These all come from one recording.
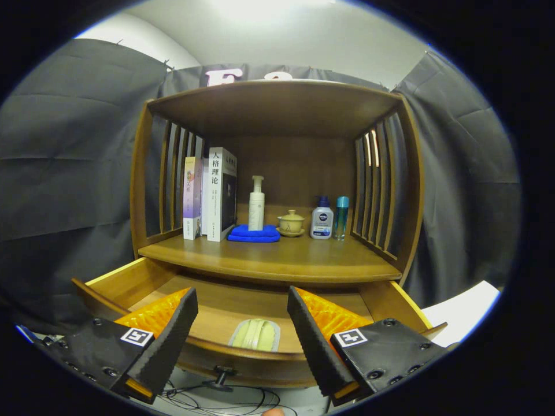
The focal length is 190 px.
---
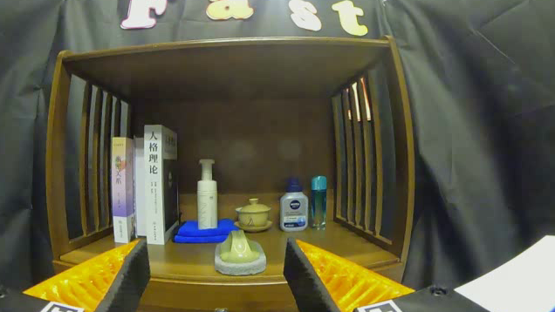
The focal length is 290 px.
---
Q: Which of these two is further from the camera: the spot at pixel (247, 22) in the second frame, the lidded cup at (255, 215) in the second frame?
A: spot at pixel (247, 22) in the second frame
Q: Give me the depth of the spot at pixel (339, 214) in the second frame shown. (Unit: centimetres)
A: 69.1
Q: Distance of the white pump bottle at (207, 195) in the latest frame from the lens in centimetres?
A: 58.0
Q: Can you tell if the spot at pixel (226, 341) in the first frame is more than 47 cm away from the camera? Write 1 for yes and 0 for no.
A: 0
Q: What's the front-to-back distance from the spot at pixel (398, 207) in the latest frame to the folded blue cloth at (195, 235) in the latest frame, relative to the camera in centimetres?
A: 12.0
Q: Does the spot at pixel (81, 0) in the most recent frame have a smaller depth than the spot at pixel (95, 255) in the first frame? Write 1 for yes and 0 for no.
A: 0
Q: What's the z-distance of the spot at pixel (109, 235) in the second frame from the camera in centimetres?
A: 49.2
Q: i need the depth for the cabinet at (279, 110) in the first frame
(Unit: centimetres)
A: 39.9
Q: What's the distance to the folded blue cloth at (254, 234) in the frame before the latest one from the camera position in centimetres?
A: 46.4
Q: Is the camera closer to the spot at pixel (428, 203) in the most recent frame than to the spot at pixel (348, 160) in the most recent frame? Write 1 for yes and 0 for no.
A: 0
